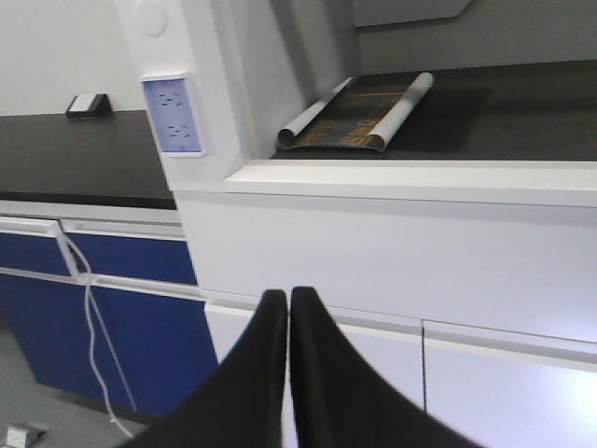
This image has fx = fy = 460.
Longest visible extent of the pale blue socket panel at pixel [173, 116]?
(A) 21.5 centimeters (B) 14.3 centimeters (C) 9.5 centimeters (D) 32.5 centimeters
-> C
